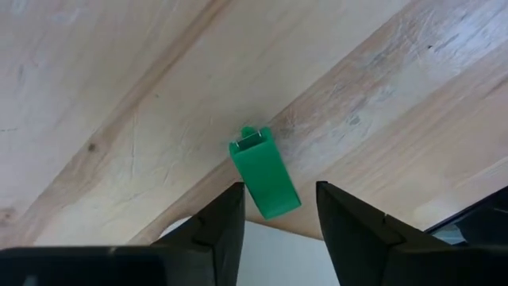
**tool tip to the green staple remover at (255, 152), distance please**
Approximately 22 mm.

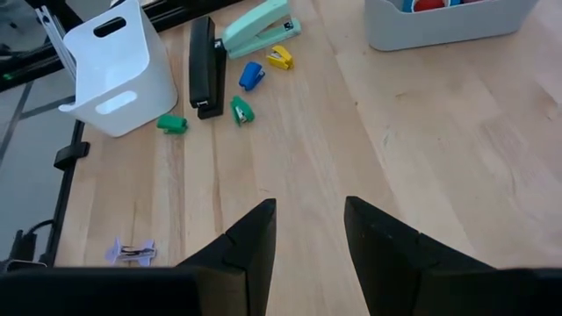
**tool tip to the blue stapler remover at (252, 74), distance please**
Approximately 321 mm.

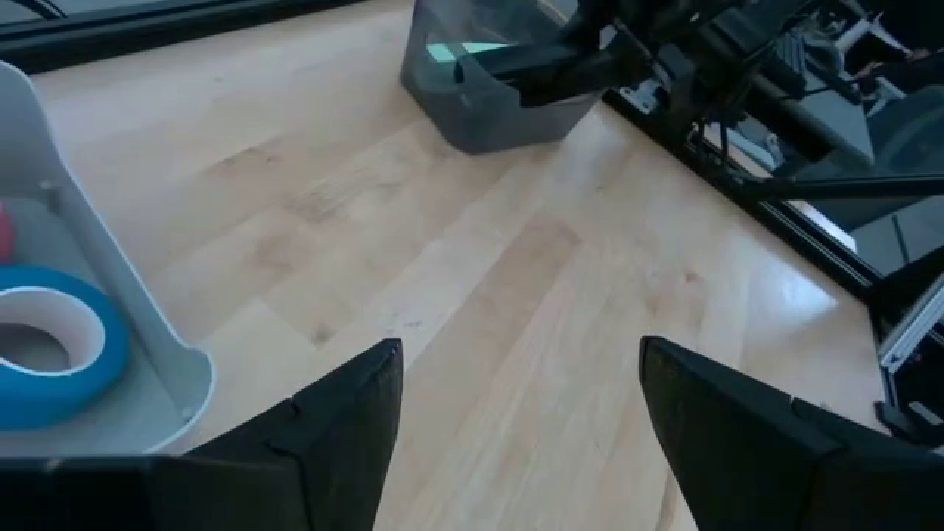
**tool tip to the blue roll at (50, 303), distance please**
Approximately 214 mm.

